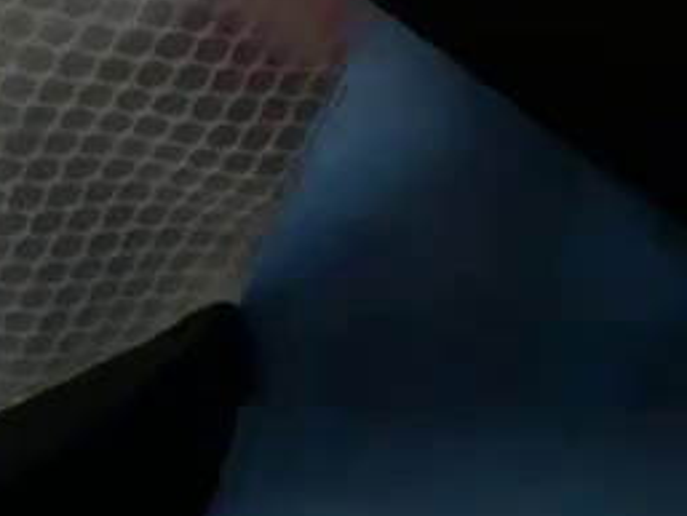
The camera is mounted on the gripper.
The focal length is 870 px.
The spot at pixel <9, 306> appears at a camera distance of 0.13 m.
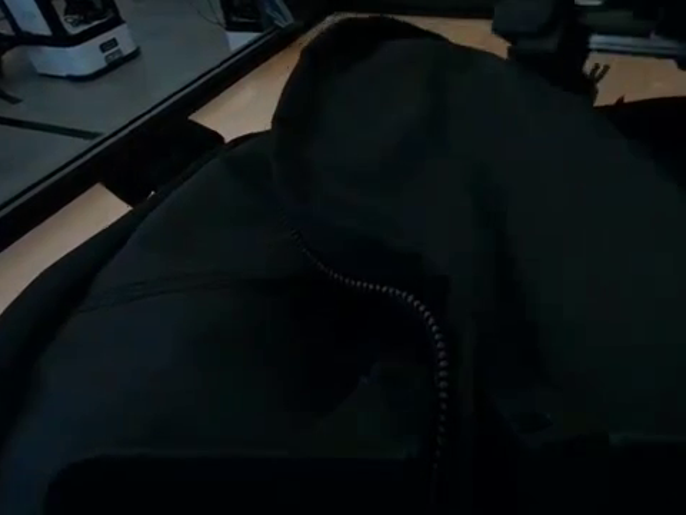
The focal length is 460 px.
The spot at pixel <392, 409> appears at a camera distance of 0.06 m.
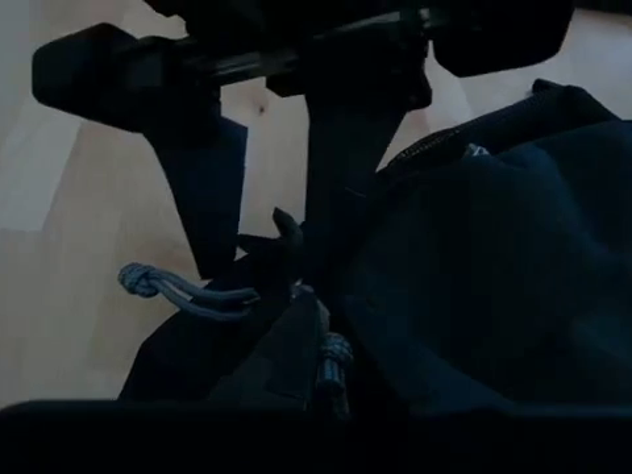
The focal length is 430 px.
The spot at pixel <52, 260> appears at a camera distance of 0.23 m.
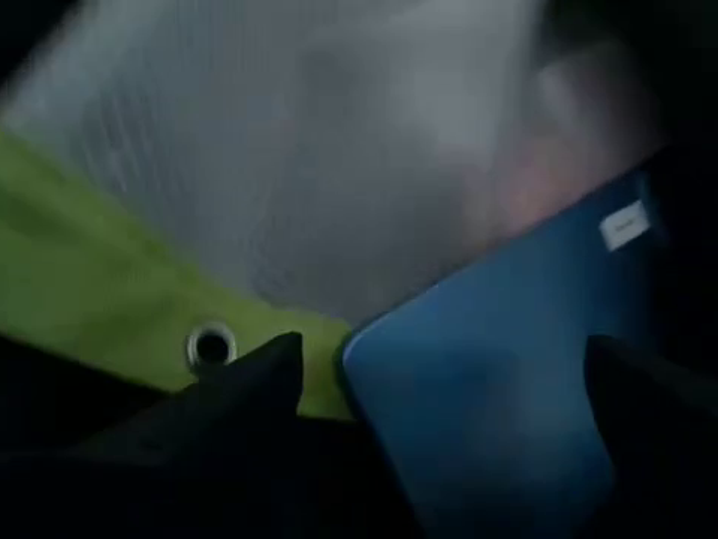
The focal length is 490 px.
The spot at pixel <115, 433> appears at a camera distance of 0.07 m.
